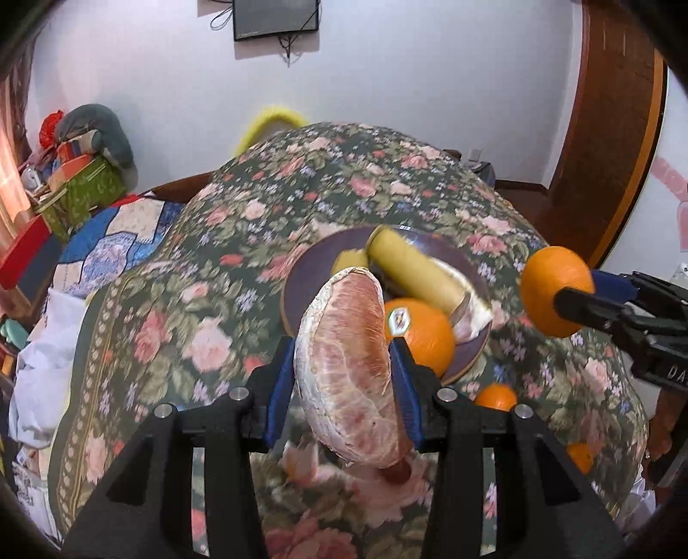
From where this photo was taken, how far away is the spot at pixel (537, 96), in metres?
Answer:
about 1.157 m
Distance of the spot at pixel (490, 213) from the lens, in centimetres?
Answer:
about 39.0 cm
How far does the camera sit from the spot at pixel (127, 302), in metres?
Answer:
about 0.236 m
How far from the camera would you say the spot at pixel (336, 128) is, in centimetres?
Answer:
about 54.3 cm
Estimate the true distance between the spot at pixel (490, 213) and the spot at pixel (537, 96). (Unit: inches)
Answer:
about 70.8 in
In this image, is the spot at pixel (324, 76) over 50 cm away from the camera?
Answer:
yes
